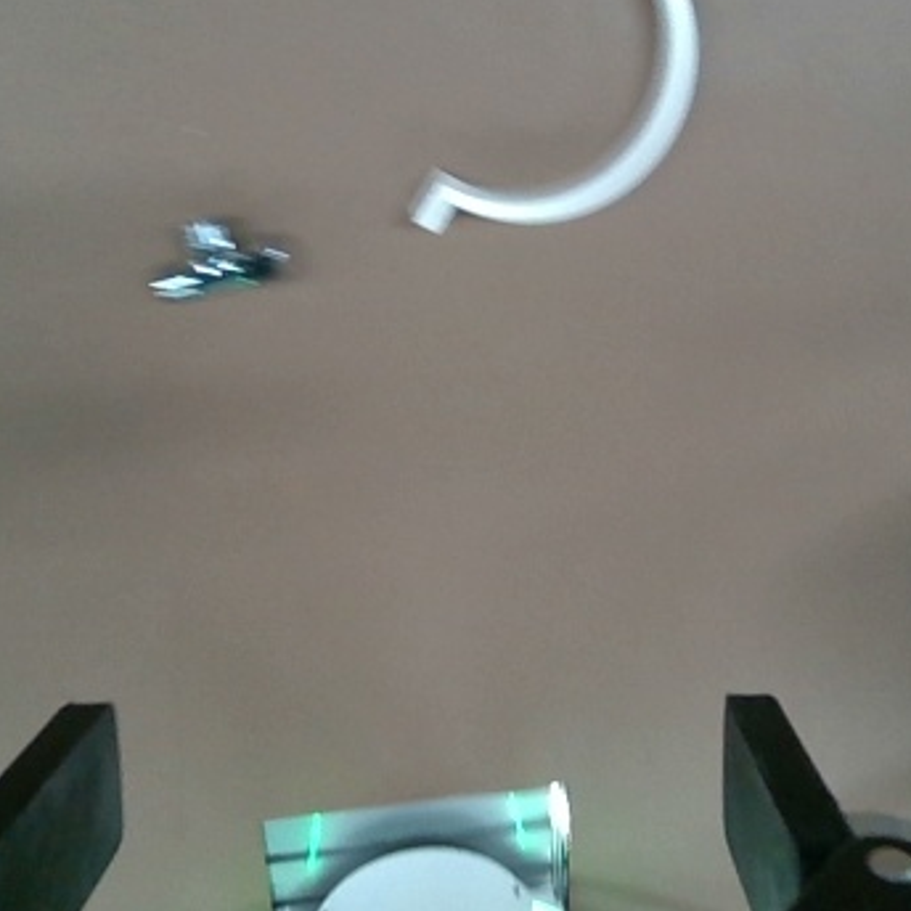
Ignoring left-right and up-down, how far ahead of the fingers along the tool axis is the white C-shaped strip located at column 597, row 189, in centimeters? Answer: roughly 36 centimeters
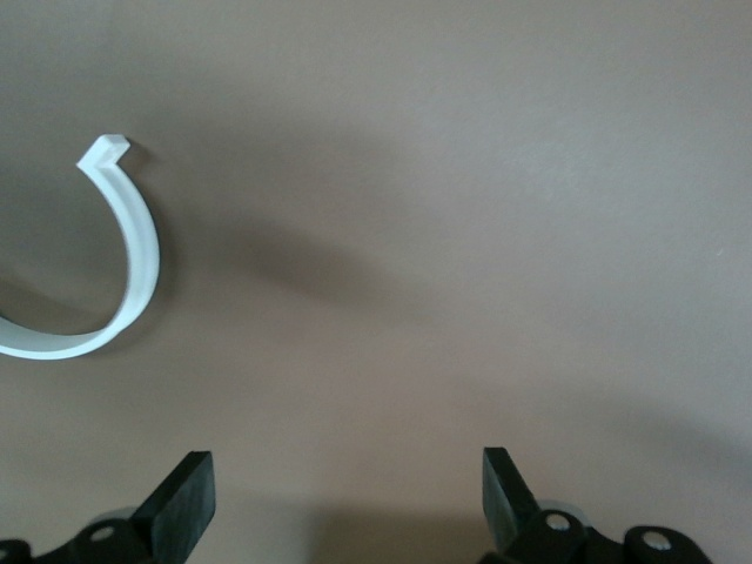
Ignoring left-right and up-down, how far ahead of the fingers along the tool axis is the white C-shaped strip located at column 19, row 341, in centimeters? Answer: roughly 15 centimeters
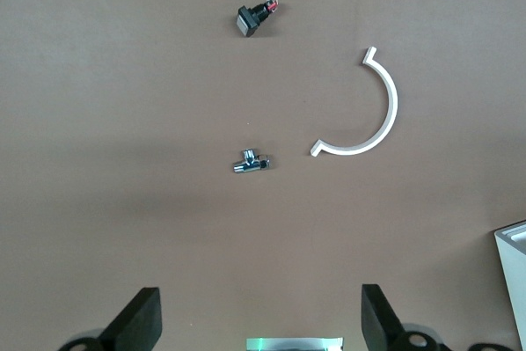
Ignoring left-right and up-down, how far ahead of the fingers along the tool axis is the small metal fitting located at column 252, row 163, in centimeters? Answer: roughly 41 centimeters
